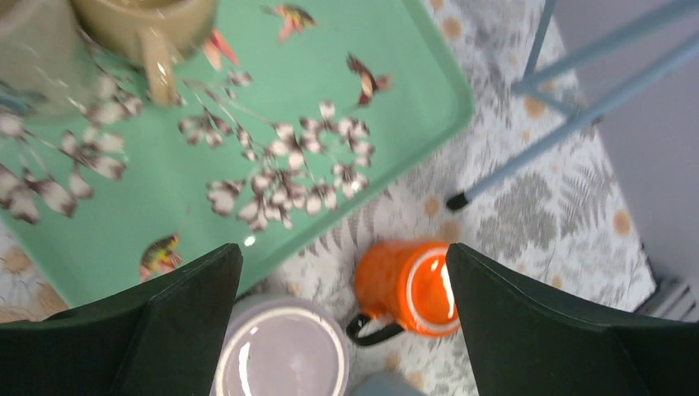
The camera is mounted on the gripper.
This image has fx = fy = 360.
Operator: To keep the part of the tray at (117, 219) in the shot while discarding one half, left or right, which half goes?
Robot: Right.
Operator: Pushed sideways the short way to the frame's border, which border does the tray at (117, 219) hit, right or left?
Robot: Left.
